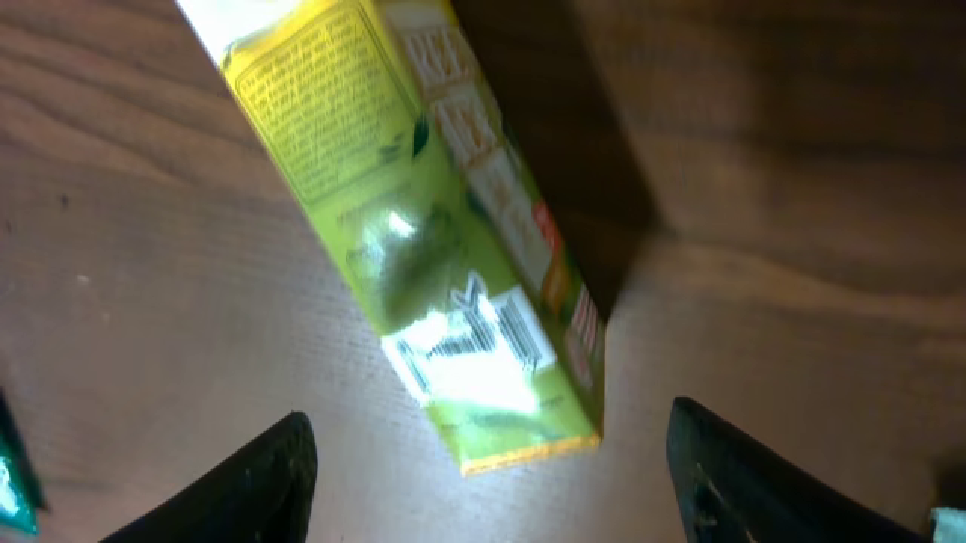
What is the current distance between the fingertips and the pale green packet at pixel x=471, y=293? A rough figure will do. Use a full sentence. Measured at the fingertips, my distance to the pale green packet at pixel x=471, y=293 is 3 cm.
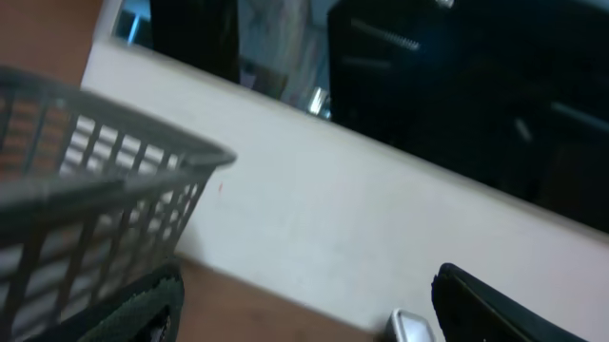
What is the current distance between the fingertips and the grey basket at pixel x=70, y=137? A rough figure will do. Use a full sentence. Measured at the fingertips, my distance to the grey basket at pixel x=70, y=137 is 45 cm.
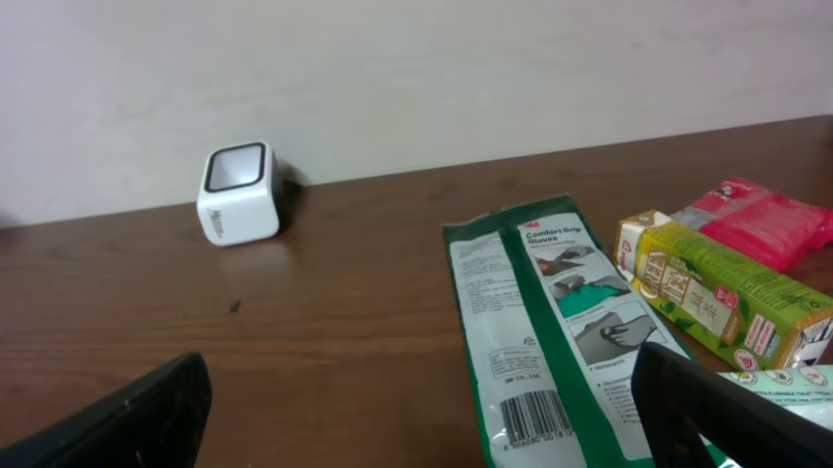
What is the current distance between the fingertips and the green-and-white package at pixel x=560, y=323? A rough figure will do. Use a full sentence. Measured at the fingertips, my distance to the green-and-white package at pixel x=560, y=323 is 24 cm.
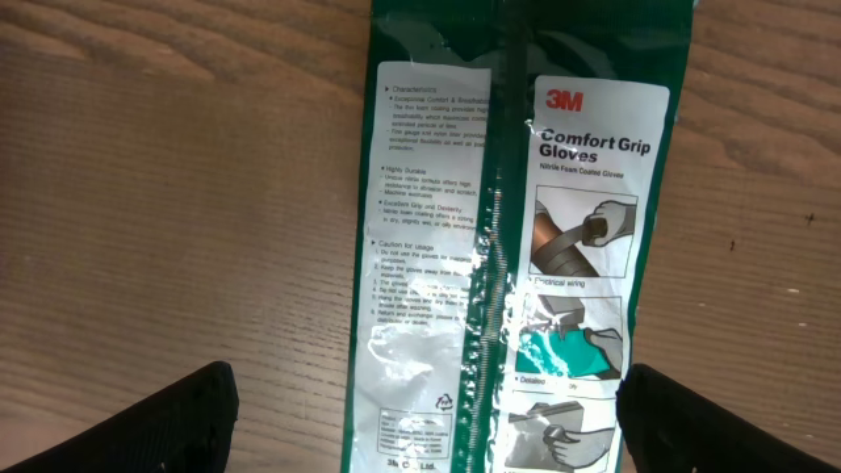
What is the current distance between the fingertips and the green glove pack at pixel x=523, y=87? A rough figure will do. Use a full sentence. Measured at the fingertips, my distance to the green glove pack at pixel x=523, y=87 is 14 cm.
